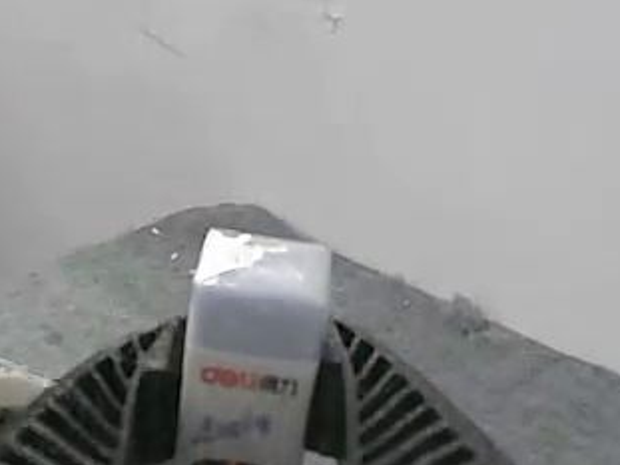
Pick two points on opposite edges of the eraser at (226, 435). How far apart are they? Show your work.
True span ≈ 1.6 cm
Endpoints: (179, 429), (303, 447)
Span in the image = √((303 − 179)² + (447 − 429)²) = 125 px
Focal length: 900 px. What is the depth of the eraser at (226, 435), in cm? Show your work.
Distance = focal length × true span ÷ span in the image = 900 × 1.6 ÷ 125 = 11.5 cm
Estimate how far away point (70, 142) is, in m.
1.145
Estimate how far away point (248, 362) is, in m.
0.113
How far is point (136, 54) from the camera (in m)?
0.974
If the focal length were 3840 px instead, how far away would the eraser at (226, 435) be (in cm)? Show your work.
Distance = focal length × true span ÷ span in the image = 3840 × 1.6 ÷ 125 = 49.2 cm
